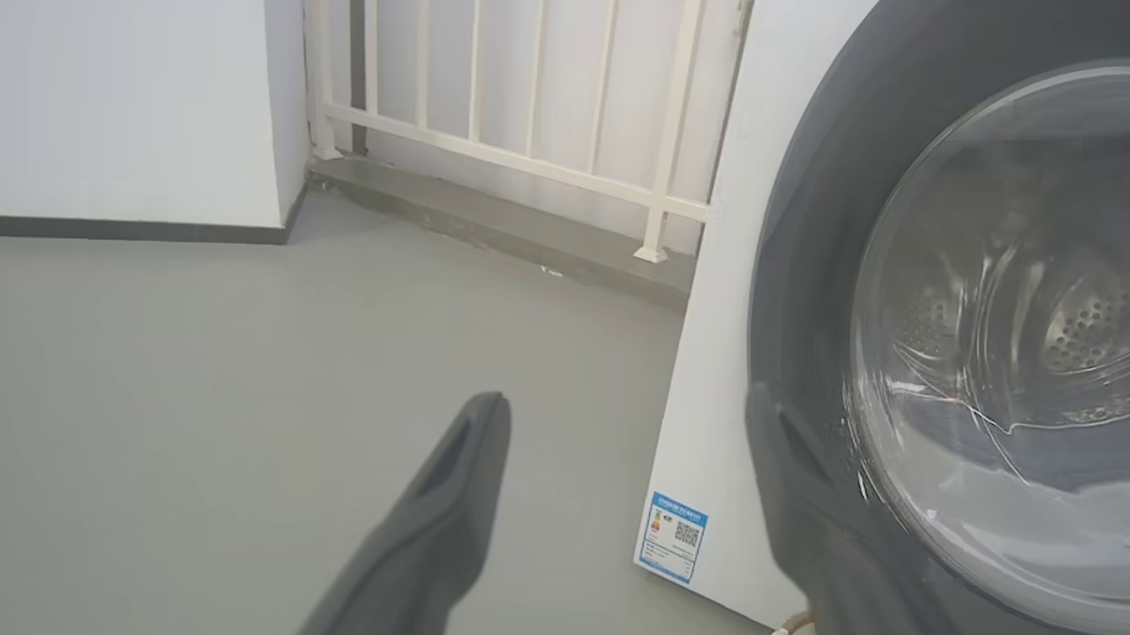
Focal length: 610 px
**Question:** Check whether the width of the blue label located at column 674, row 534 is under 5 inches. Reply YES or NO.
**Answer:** YES

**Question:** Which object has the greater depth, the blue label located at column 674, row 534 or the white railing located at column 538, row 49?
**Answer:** The white railing

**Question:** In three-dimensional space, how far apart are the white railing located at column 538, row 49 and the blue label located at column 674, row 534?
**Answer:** Around 52.7 inches

